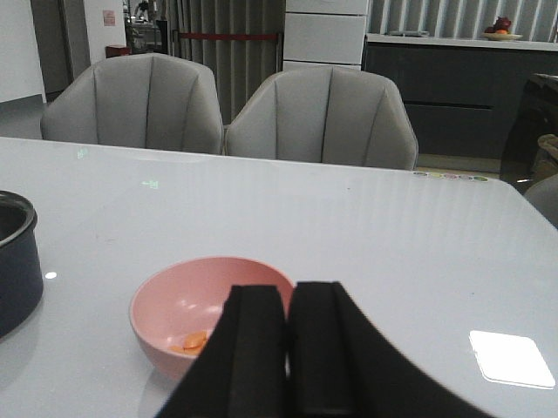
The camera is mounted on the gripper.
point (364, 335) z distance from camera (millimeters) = 87
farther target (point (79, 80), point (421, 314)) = point (79, 80)
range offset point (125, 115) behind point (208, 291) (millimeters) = 801
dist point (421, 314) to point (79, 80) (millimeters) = 1100
